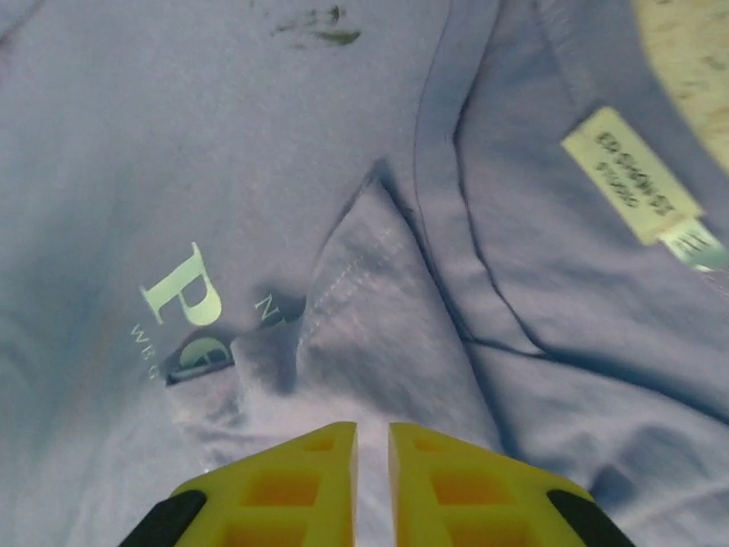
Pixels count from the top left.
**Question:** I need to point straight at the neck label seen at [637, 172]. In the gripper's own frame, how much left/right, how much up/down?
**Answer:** 7.7 cm to the right / 4.3 cm up

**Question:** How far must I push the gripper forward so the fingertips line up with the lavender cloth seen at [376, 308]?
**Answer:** about 8.1 cm

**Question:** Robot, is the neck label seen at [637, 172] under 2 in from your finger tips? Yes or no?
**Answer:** no

